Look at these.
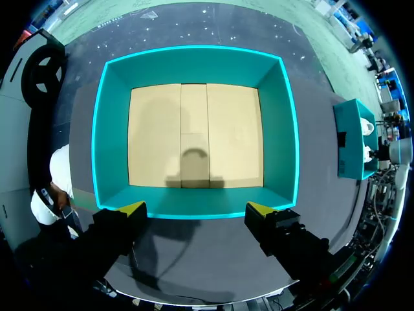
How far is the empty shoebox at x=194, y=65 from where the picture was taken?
about 247 millimeters
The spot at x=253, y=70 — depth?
about 255 millimeters
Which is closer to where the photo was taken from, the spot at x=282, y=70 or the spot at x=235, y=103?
the spot at x=282, y=70
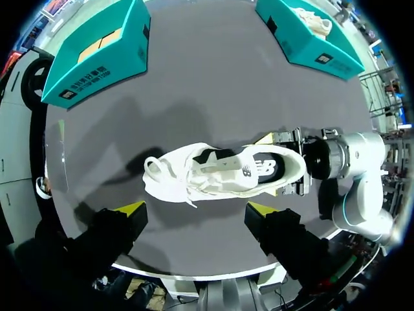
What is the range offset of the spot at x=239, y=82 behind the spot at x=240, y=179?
about 81 millimeters
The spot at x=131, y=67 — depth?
about 247 millimeters
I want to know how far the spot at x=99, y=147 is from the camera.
about 298 millimeters
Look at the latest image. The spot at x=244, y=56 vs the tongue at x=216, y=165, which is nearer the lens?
the tongue at x=216, y=165
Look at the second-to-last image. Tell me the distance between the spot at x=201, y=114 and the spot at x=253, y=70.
about 168 millimeters
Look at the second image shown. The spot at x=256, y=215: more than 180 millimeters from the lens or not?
no
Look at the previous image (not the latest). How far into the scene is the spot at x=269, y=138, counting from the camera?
about 298 millimeters
